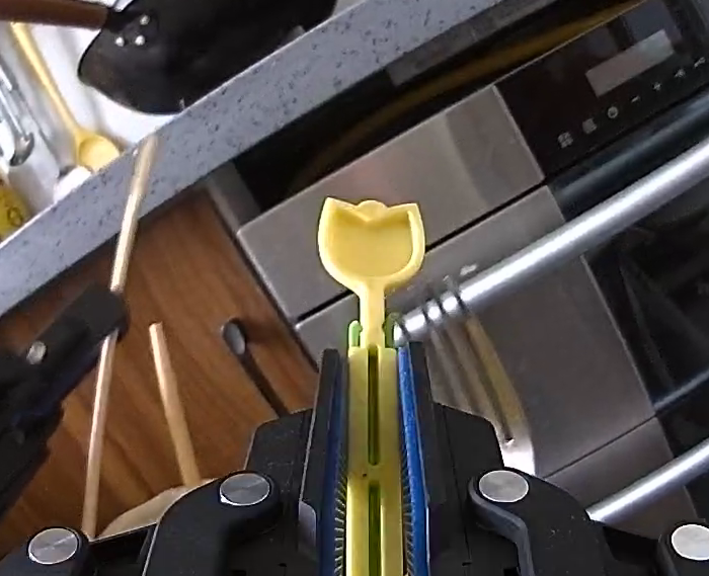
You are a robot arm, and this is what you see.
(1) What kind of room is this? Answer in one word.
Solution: Kitchen
(2) I'd like the distance from the camera to the surface at (683,470).
Solution: 41.4 centimetres
(3) Tell me how far it is between the surface at (604,40) and the yellow tulip-topped utensil at (373,276).
Solution: 32.5 centimetres
(4) If I'm looking through this camera, how far away is the yellow tulip-topped utensil at (373,276)?
Solution: 13.7 centimetres
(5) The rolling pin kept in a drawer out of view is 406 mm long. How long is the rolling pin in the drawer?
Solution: 406 mm
(6) quick check: the surface at (237,518) or the surface at (375,147) closer to cam?
Solution: the surface at (237,518)
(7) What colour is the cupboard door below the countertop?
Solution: The cupboard door is a brown wood colour.
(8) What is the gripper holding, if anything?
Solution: It is holding a yellow utensil with a tulip-shaped top.
